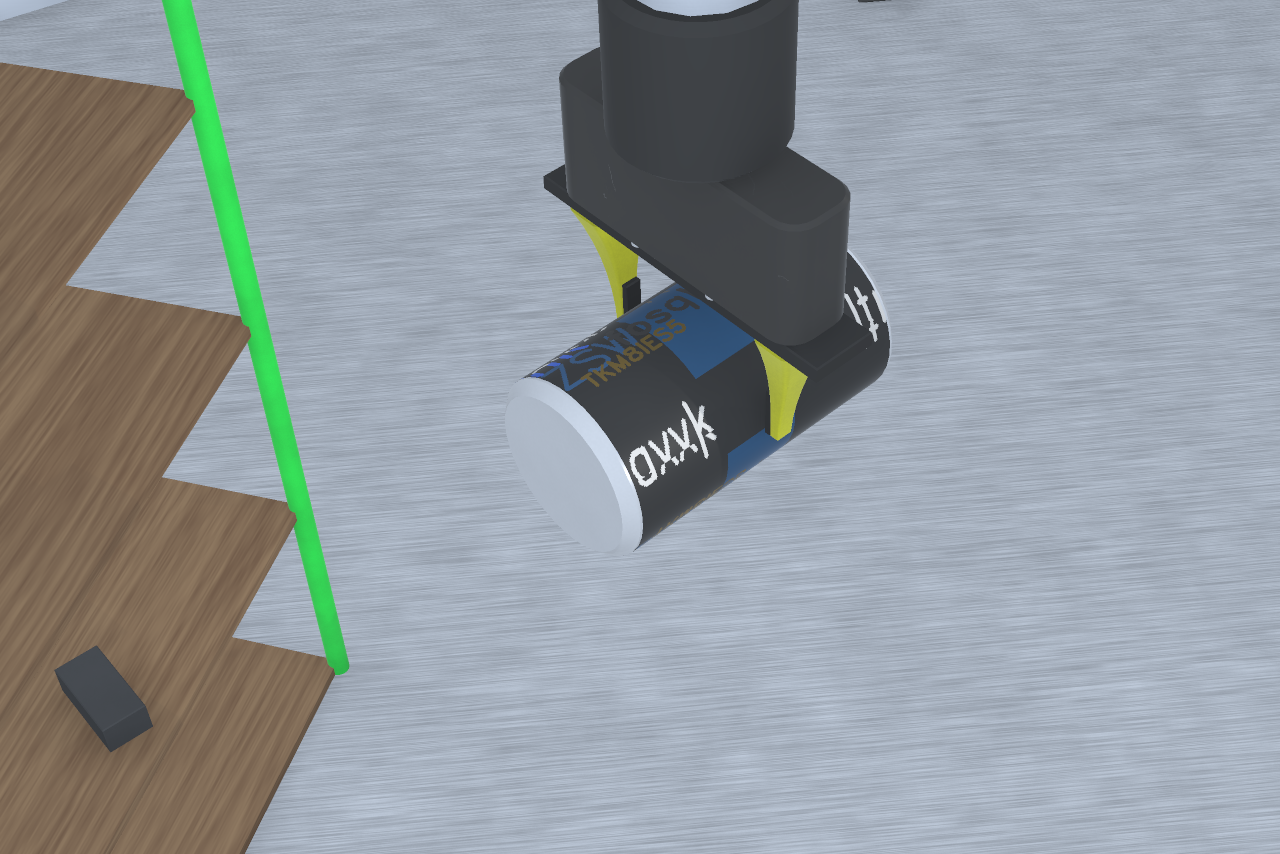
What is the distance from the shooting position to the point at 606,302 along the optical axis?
1985mm

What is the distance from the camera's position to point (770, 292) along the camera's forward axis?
574 millimetres

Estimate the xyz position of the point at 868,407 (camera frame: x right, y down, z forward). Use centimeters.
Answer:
(21.5, -1.8, 186.4)

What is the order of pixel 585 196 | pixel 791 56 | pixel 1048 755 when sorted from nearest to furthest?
pixel 791 56 < pixel 585 196 < pixel 1048 755

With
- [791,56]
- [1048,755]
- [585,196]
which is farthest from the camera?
[1048,755]

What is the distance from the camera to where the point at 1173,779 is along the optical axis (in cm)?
155.8

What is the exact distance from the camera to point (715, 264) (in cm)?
58.9

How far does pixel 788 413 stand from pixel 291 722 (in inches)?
42.41

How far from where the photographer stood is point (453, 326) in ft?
6.462

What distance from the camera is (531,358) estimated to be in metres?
1.932

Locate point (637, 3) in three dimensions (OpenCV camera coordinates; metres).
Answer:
(-0.001, -0.114, 0.535)

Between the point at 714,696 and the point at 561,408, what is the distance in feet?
3.446

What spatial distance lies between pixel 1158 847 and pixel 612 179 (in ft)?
3.505

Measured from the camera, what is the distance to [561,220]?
2079 mm

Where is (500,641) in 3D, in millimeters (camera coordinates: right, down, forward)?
(-119, 182, 1685)

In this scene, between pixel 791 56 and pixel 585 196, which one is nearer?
pixel 791 56

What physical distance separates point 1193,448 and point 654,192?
1316 mm

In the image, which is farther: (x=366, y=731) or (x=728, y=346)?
(x=366, y=731)

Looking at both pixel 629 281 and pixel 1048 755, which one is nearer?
pixel 629 281

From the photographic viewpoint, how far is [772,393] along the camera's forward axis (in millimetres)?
621

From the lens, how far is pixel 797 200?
56.1cm

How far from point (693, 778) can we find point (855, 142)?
844 millimetres

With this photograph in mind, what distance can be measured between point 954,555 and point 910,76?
2.345 feet
